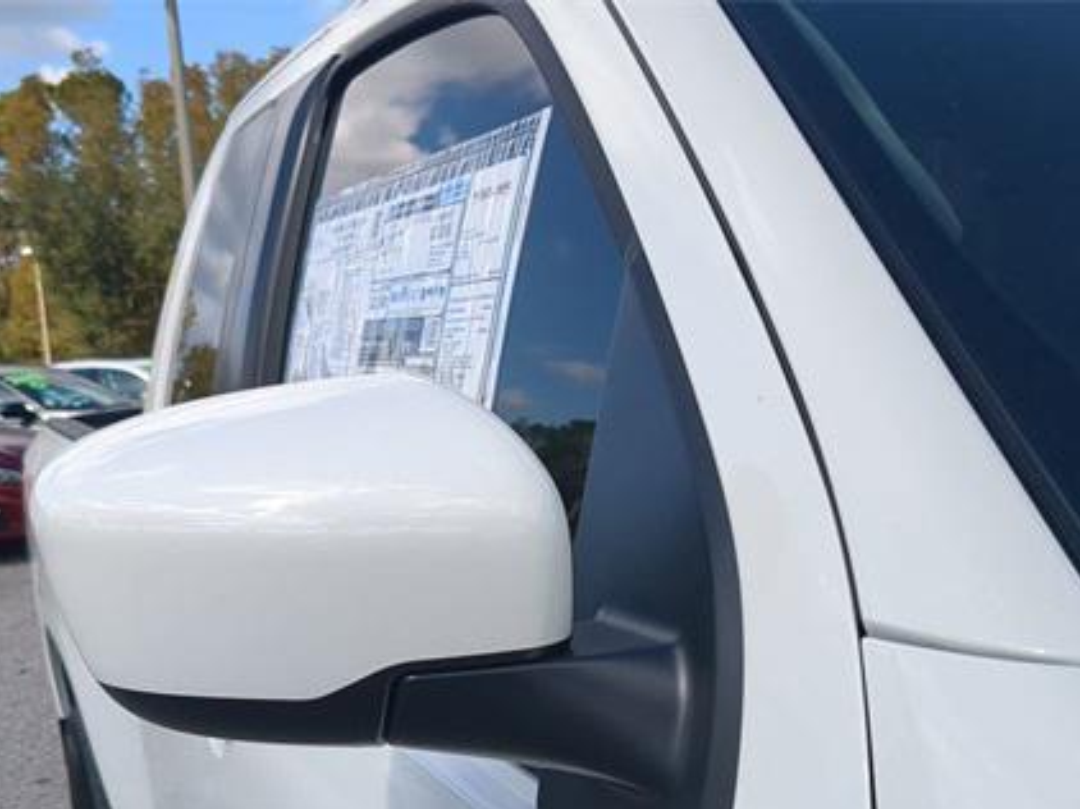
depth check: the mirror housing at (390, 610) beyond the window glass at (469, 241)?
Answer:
nope
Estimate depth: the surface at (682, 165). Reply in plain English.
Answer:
112.0 cm or so.
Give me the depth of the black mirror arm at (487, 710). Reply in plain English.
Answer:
It's roughly 108.4 cm from the lens.
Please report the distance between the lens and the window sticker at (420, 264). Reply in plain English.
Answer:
Around 145.7 cm.
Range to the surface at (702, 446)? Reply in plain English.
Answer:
Roughly 109.0 cm from the viewpoint.
